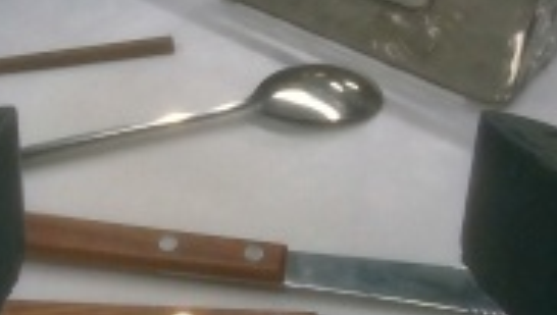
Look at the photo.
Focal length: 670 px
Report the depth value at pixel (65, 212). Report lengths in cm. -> The camera is 23.5cm from pixel (65, 212).
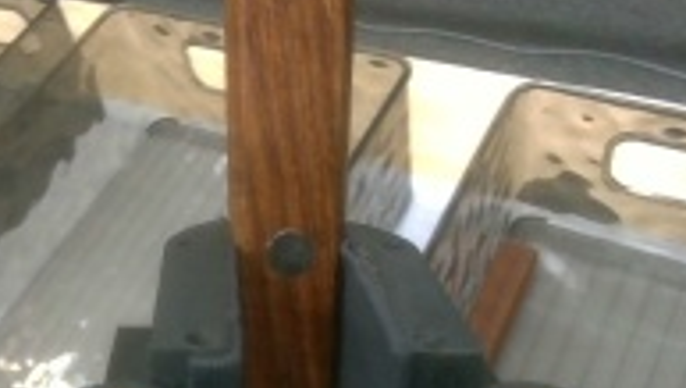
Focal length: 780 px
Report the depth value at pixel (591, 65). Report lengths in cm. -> The camera is 140.3cm from pixel (591, 65).
